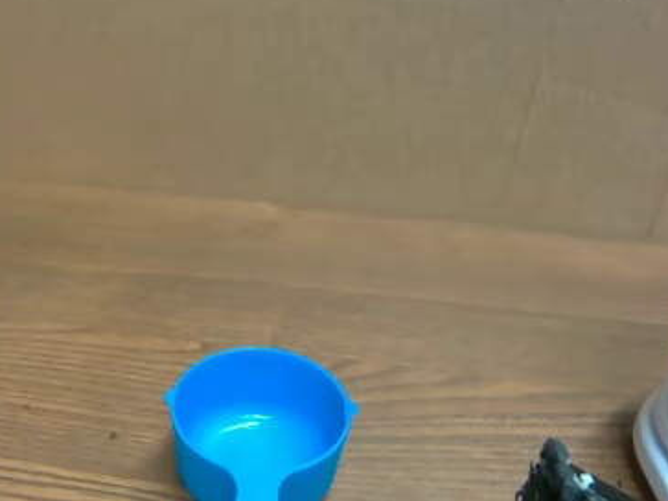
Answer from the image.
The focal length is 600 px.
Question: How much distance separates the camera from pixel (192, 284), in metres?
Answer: That's 0.465 metres.

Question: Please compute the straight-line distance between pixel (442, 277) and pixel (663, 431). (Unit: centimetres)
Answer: Roughly 22.0 centimetres in a straight line.

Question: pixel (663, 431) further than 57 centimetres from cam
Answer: No.

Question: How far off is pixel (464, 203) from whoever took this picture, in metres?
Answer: Pixel (464, 203) sits about 0.628 metres away.

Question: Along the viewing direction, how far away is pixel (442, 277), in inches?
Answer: 20.5 inches, roughly.

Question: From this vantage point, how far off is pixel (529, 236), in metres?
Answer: About 0.615 metres.

